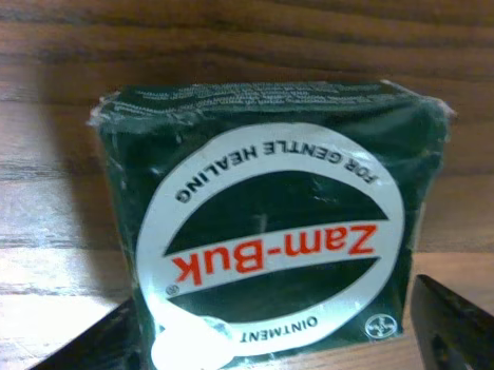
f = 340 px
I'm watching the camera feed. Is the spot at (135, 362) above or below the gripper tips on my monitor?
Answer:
below
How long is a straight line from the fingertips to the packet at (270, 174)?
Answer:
47 millimeters
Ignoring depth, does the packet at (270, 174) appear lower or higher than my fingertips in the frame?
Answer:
higher
